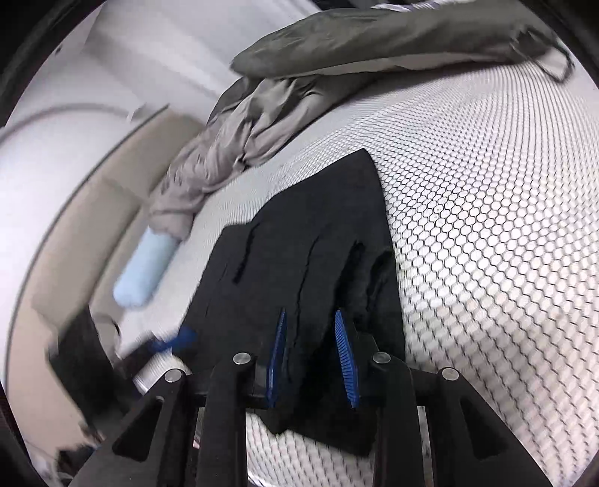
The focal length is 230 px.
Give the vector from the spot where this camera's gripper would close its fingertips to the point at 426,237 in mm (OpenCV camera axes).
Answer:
(102, -53, 56)

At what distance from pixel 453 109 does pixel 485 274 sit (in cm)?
27.0

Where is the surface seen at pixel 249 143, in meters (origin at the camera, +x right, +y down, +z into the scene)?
(-0.193, -0.363, 0.667)

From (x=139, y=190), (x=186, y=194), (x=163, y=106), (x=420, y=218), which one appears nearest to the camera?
(x=420, y=218)

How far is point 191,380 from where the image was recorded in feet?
0.22

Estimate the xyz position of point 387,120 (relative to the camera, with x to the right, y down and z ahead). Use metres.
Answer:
(0.141, -0.244, 0.346)

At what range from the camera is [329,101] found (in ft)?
1.86

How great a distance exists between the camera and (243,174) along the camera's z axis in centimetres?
77.4

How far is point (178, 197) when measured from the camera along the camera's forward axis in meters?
0.86

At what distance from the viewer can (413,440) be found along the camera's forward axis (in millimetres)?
40

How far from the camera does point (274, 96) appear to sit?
21.96 inches

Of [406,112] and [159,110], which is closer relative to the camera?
[406,112]

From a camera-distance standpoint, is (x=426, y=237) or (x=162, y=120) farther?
(x=162, y=120)

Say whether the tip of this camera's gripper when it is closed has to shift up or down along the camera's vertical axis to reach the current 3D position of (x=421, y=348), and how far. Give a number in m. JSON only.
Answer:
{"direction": "down", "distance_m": 0.028}

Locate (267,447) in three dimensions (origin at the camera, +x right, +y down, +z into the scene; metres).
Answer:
(-0.039, 0.184, 0.164)

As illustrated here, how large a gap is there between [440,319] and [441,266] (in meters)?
0.04

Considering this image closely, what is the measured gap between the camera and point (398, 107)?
13.66 inches

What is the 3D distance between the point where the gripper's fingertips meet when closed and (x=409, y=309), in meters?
0.08

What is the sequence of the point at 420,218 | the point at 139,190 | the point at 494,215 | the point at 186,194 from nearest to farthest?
1. the point at 494,215
2. the point at 420,218
3. the point at 186,194
4. the point at 139,190

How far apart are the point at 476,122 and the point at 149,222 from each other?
45.78 inches

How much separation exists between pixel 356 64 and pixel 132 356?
26.01 inches

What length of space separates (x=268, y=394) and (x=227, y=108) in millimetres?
1199

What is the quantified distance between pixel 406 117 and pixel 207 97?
2.02 metres

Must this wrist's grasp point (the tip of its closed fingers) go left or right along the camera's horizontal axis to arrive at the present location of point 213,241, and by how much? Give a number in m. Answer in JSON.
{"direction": "left", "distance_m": 0.250}

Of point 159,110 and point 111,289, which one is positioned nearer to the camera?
point 111,289

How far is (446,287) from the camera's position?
151 millimetres

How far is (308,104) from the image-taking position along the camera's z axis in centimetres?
56.7
